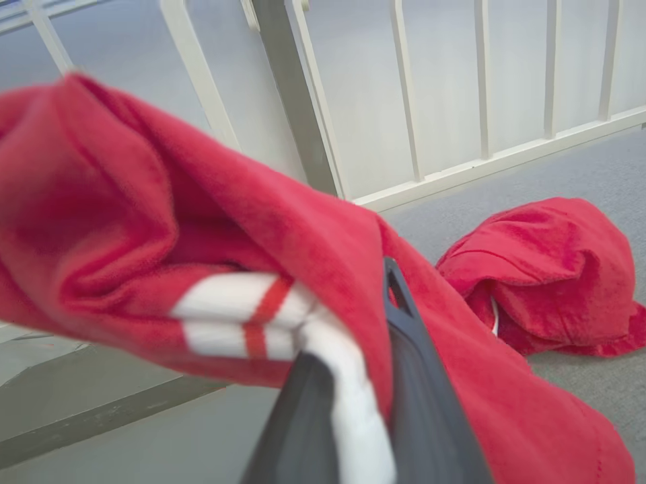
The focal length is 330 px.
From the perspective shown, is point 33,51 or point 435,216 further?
point 33,51

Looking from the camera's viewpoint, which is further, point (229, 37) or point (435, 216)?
point (229, 37)

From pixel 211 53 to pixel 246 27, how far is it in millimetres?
101

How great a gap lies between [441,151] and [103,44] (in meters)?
0.807

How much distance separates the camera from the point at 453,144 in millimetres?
822

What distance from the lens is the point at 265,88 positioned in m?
0.840

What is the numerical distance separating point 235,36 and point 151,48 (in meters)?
0.185

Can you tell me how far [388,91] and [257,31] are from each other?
34.4cm

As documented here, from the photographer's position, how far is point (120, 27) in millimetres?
730

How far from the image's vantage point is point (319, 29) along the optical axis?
769mm

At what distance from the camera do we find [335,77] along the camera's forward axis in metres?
0.825

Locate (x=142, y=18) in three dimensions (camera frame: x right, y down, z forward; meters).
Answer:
(-0.388, -0.482, 0.728)

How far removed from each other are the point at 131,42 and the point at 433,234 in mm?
795

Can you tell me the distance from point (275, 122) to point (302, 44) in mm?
287

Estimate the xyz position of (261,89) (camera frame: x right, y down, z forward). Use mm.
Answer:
(-153, -381, 840)

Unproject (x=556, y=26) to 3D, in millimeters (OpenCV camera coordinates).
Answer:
(488, -454, 635)

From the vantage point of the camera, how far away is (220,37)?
30.41 inches

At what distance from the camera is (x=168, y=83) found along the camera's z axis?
0.795m

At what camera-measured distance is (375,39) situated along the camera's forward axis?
0.800 metres

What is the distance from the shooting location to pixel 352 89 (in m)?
0.840
